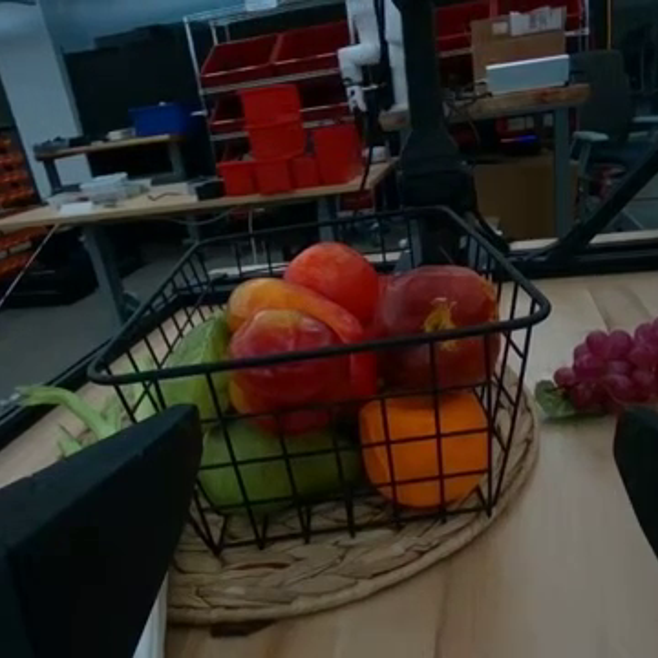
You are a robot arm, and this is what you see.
the green vegetable seen at (318, 481) horizontal side vs hand ... Left.
vertical error from the tool axis to the green vegetable seen at (318, 481), wrist view ... 0.137 metres down.
the large orange-red fruit seen at (328, 267) lateral side vs the fingertips ... Left.
fingertip plane to the green vegetable seen at (318, 481) ... 0.190 metres.
